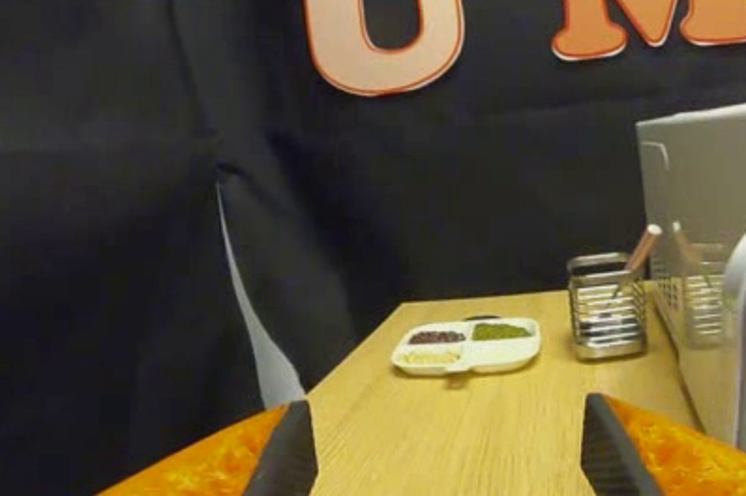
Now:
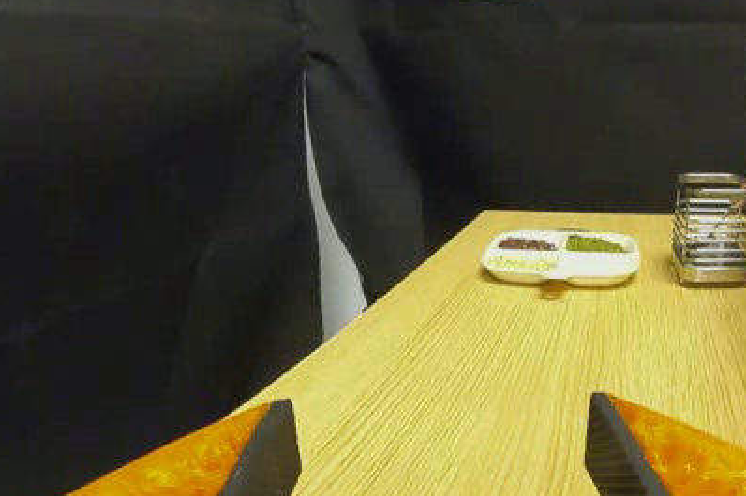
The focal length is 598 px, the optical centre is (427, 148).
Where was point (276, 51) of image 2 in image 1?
[189, 166]
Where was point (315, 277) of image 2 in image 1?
[254, 374]
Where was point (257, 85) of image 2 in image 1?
[171, 198]
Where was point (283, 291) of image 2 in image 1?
[224, 389]
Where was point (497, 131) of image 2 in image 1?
[406, 225]
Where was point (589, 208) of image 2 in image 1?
[502, 291]
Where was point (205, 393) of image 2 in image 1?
hidden
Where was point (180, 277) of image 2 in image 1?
[119, 389]
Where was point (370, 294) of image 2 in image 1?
[306, 387]
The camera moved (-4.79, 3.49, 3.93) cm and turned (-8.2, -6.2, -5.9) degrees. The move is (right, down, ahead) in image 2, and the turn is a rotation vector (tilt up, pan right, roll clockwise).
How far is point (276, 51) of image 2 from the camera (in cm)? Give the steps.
In image 1: (189, 166)
Lens distortion: too large to triangulate
Depth ≈ 95.6 cm
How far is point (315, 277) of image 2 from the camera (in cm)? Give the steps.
In image 1: (254, 374)
Lens distortion: too large to triangulate
Depth ≈ 105.6 cm
